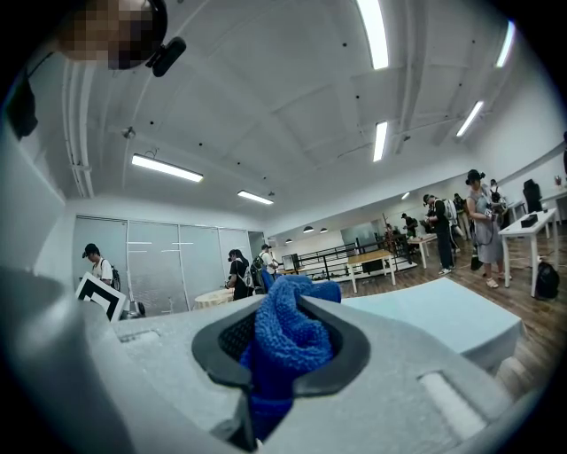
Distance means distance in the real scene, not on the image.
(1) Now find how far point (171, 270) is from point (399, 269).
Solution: about 5.6 m
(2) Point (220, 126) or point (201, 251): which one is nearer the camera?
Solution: point (220, 126)
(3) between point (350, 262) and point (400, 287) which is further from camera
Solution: point (350, 262)
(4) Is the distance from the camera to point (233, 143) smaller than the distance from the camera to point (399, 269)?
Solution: yep
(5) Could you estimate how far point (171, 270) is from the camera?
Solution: about 2.2 m
